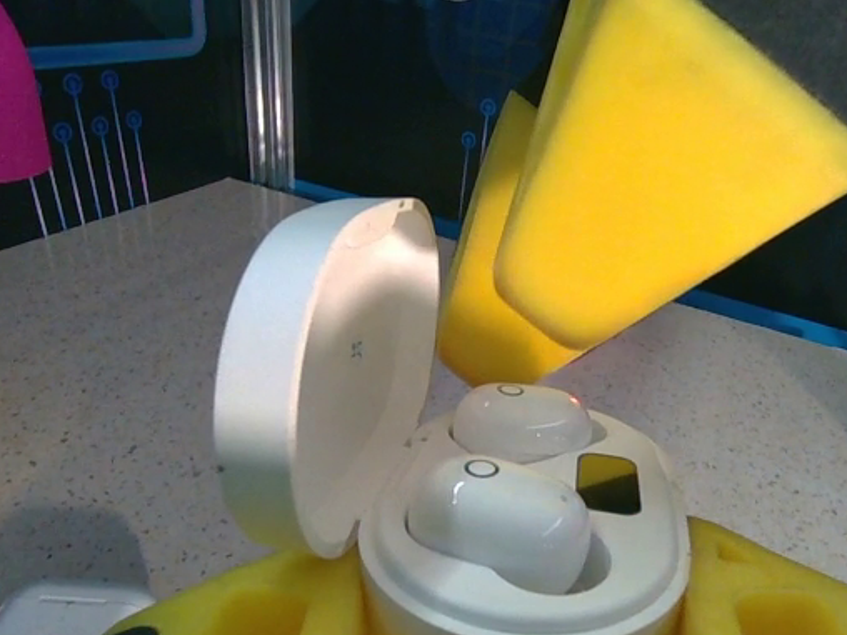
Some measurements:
1. If this photo were rotated 90 degrees clockwise, would the seated earbud at pixel [484, 510] end up above or below the lid?
Below
2. If you cut the photo vertically between the lid and the seated earbud at pixel [484, 510], would the seated earbud at pixel [484, 510] be on the left-hand piece?
No
3. If the picture loses rows of pixels from its top, does the lid outlast the seated earbud at pixel [484, 510]?
No
